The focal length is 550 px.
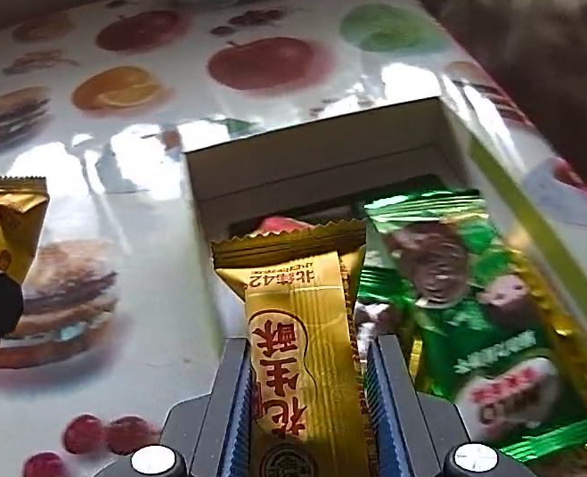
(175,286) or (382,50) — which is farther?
(382,50)

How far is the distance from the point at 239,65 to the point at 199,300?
8.77 inches

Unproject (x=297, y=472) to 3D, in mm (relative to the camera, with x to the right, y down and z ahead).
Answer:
(1, 46, 101)

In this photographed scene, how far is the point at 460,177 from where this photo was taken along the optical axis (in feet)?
0.951

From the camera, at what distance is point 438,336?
190mm

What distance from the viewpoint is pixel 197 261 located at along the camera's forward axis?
27.5cm

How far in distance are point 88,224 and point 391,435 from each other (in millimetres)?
257

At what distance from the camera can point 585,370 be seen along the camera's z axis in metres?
0.179

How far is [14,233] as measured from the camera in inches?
6.09

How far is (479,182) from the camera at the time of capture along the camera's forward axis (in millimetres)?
270

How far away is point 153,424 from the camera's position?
215mm

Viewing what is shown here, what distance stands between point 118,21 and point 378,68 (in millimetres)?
283

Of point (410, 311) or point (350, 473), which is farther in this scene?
point (410, 311)

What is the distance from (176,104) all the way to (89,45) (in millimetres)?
170

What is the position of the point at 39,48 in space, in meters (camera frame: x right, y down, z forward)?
(-0.257, -0.187, 0.485)

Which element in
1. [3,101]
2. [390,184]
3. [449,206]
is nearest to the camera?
[449,206]

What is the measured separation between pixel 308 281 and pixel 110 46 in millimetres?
426

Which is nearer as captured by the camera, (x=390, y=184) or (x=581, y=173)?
(x=390, y=184)

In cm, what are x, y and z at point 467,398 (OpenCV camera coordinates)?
(5.8, 5.4, 17.2)

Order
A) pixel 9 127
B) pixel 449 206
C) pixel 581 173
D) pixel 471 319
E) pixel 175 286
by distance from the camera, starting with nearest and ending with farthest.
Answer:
pixel 471 319 → pixel 449 206 → pixel 175 286 → pixel 9 127 → pixel 581 173

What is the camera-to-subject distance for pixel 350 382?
10.6cm

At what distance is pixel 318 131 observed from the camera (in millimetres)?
287

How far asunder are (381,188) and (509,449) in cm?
16.5
